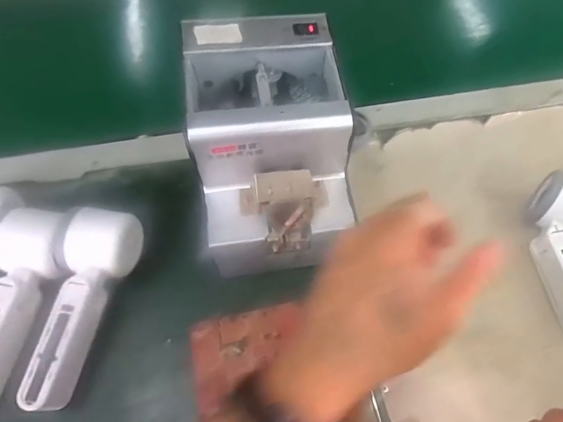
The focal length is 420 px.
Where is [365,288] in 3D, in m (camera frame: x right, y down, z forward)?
(0.051, 0.046, 0.247)

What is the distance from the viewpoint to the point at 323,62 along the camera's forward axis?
14.57 inches

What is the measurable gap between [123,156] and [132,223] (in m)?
0.11

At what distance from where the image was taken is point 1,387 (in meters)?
0.36

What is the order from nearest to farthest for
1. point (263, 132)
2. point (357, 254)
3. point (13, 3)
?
point (357, 254) → point (263, 132) → point (13, 3)

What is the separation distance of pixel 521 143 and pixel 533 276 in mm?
157

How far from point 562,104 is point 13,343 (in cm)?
62.1

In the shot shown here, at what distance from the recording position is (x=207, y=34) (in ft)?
1.16

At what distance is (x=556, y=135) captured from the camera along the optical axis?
18.73 inches

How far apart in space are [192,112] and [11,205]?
0.647 ft

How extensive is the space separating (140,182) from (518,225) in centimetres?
39.3

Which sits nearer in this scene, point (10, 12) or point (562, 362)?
point (562, 362)

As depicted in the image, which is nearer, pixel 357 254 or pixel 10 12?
pixel 357 254

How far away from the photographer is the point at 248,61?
36.2 cm

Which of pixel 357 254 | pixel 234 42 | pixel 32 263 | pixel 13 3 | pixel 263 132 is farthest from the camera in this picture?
pixel 13 3

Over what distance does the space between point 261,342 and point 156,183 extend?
0.20 m

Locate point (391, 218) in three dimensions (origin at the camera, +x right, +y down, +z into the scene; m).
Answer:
(0.070, 0.005, 0.262)

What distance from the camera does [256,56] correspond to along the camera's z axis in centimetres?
36.1

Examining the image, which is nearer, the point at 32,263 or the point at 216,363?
the point at 216,363

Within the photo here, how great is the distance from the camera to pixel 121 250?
0.38m

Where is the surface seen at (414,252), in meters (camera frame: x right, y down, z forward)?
(0.083, 0.026, 0.254)

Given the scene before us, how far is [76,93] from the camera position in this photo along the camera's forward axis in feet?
2.44

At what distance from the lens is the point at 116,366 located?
1.210 ft
